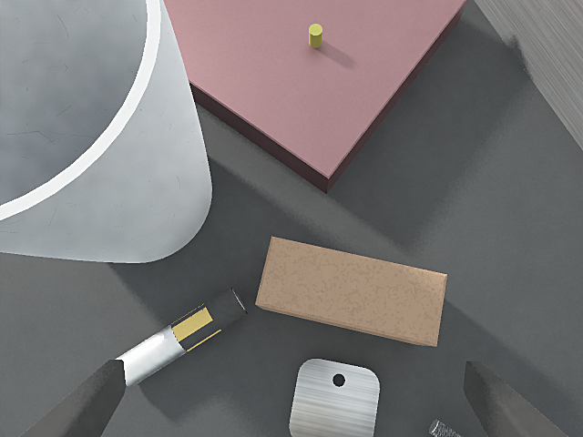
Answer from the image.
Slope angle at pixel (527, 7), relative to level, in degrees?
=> 90
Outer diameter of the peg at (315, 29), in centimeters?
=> 0.5
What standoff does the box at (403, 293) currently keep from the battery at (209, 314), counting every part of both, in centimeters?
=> 0.5
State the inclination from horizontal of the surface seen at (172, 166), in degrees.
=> 85
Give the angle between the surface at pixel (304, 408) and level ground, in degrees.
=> 0
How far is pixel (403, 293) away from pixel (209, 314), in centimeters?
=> 6.1
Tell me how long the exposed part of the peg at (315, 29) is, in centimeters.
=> 0.7
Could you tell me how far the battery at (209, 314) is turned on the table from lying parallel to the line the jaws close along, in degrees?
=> 32
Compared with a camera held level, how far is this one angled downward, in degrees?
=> 76
